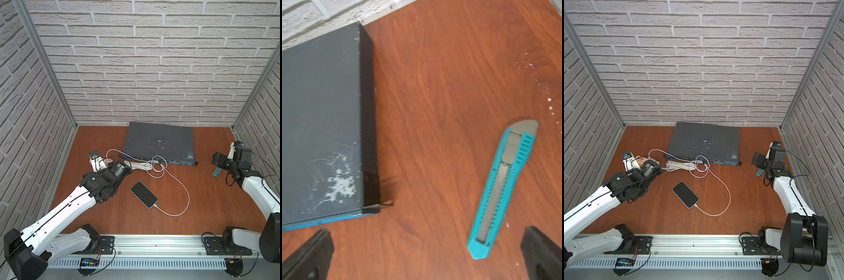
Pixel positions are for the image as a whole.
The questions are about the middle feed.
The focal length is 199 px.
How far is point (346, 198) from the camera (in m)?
0.235
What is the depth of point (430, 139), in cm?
28.2
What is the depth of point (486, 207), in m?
0.226
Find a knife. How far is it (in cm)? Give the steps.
Location: (500, 186)
Opposite edges: (486, 183), (512, 192)
Size in the image = √((512 − 486)² + (192 − 183)²) = 28 px
Real size ≈ 3.0 cm
Distance = focal length × real size ÷ size in the image = 199 × 3.0 ÷ 28 = 21.3 cm
